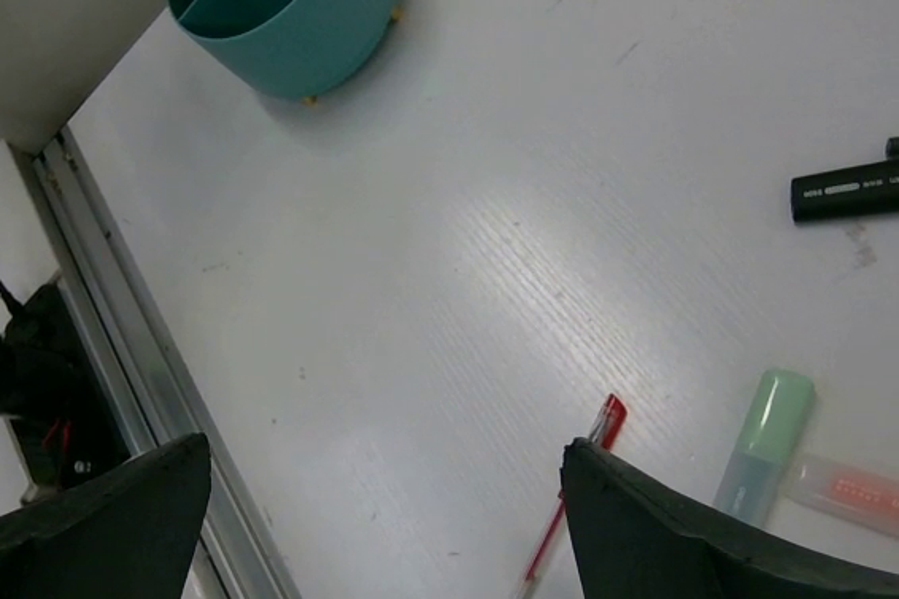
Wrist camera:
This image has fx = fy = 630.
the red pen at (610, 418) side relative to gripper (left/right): Right
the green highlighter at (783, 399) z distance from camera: 12.0 in
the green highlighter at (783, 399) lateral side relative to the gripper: Right
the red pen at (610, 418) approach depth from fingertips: 4.8 in
